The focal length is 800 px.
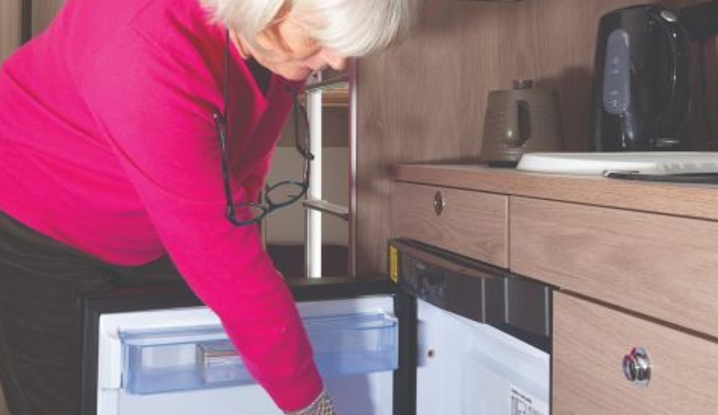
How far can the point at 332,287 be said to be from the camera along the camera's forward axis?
1221mm

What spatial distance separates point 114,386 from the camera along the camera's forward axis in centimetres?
108

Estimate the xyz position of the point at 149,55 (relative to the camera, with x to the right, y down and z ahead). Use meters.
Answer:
(-0.23, -0.16, 0.84)

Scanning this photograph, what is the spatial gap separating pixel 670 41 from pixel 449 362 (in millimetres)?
616

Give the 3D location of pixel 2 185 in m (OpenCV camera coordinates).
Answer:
(-0.54, -0.03, 1.18)

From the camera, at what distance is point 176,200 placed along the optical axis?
2.88 ft

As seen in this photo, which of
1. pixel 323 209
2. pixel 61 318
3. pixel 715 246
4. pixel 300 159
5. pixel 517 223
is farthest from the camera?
pixel 300 159

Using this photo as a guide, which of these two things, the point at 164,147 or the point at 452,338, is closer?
the point at 164,147

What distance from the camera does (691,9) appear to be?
1.44 metres

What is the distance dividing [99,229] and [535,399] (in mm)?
666

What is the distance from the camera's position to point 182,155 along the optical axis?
0.87 meters

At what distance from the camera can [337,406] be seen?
1289 millimetres

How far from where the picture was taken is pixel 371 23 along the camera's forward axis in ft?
2.78

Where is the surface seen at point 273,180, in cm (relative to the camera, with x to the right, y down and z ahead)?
(-25, -8, 233)

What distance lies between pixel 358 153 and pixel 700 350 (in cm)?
79

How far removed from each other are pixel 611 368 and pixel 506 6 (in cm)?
82

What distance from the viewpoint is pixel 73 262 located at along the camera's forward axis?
4.00 ft

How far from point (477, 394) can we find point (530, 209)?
0.39 m

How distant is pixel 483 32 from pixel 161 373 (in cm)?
84

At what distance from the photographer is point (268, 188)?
3.69 ft

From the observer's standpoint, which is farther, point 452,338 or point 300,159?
point 300,159

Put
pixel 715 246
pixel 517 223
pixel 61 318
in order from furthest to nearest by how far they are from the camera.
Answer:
pixel 61 318 → pixel 517 223 → pixel 715 246

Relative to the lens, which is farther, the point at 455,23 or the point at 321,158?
the point at 321,158
